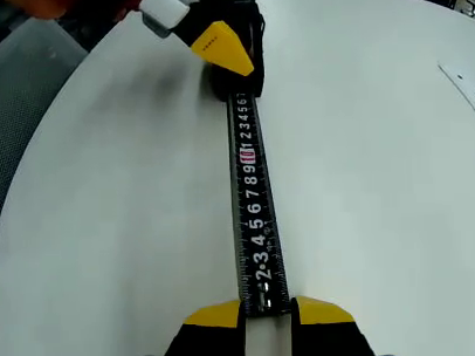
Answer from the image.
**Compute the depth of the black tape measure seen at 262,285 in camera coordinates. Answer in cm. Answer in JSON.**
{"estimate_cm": 11.4}

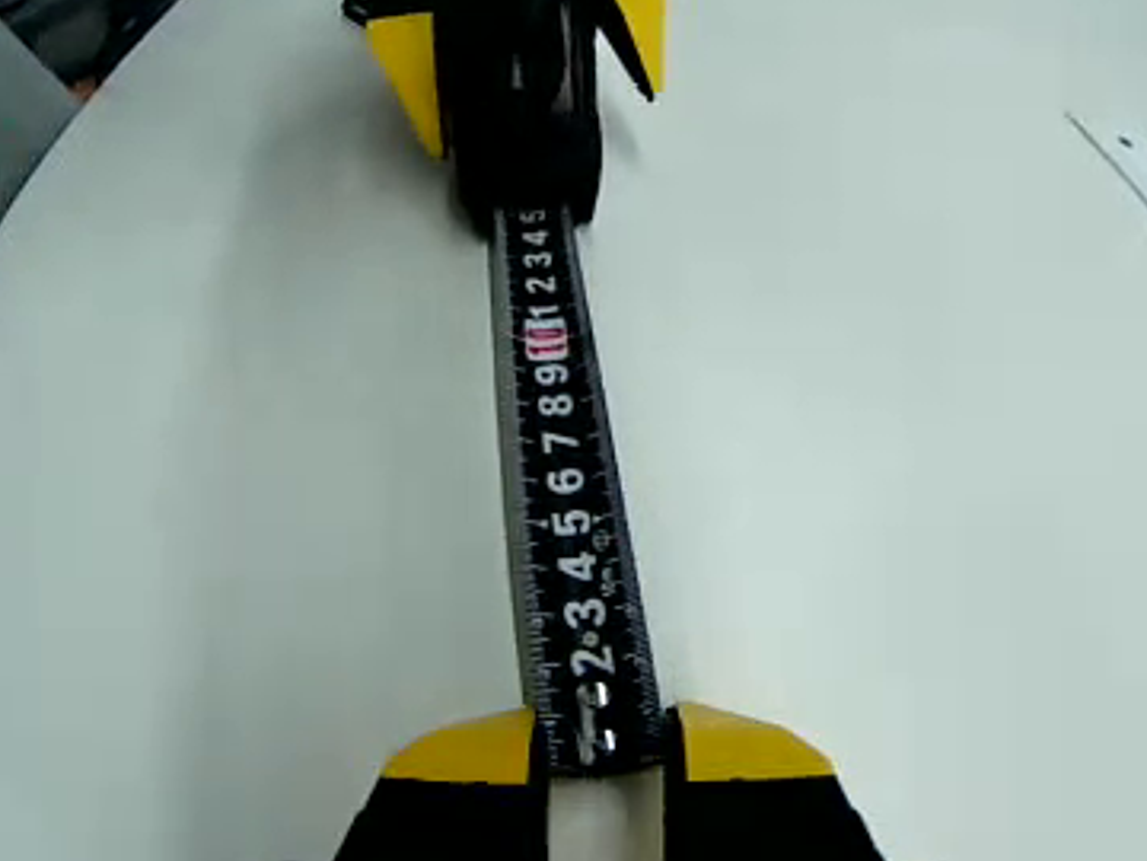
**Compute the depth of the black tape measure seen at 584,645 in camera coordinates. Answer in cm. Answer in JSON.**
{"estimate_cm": 12.3}

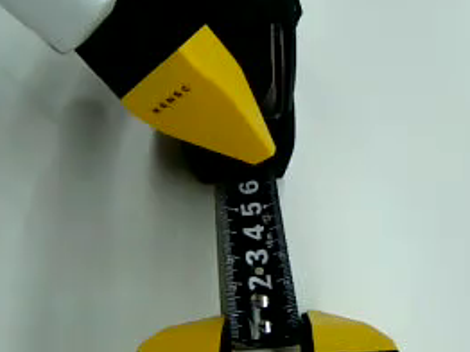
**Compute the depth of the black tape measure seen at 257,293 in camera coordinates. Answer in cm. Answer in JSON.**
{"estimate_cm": 11.5}

